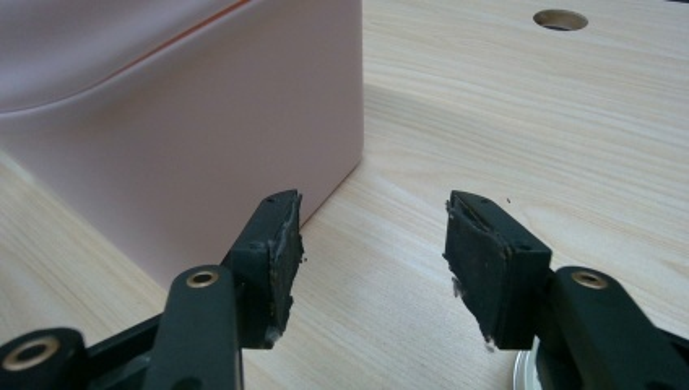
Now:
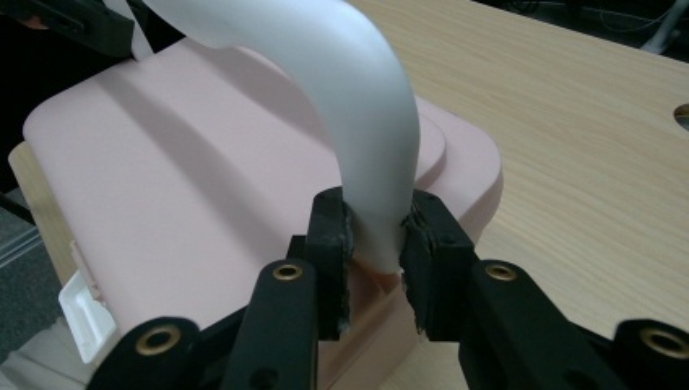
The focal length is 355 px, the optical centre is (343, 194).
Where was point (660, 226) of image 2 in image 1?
[535, 97]
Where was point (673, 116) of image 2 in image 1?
[533, 20]
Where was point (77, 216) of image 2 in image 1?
out of view
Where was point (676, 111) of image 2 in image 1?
[536, 17]
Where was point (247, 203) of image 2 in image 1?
out of view
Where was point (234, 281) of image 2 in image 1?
out of view
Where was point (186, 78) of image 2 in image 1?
out of view
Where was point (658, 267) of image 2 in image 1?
[538, 127]
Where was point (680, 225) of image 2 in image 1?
[550, 94]
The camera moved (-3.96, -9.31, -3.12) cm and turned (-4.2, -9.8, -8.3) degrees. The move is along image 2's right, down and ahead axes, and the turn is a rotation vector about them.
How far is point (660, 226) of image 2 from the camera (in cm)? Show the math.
Same point in image 1: (535, 97)
Lens distortion: small
With the camera's turn undone = (535, 97) rotated by (4.2, 9.8, 8.3) degrees = (645, 93)
Parallax in y = 93 - 226 = -133 px
Pixels from centre = 93 - 194 = -101 px
Depth = (focal length * move down - pixels from centre * move ahead) / parallax = (355 * (-9.31) - (-101) * (-3.12)) / (-133) = (-3305.05 - 315.12) / (-133) = -3620.17 / (-133) = 27.2 cm
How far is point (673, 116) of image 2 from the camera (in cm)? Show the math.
Same point in image 1: (533, 20)
Lens distortion: small
With the camera's turn undone = (533, 20) rotated by (4.2, 9.8, 8.3) degrees = (661, 1)
Parallax in y = 1 - 116 = -115 px
Pixels from centre = 1 - 194 = -193 px
Depth = (focal length * move down - pixels from centre * move ahead) / parallax = (355 * (-9.31) - (-193) * (-3.12)) / (-115) = (-3305.05 - 602.16) / (-115) = -3907.21 / (-115) = 34.0 cm
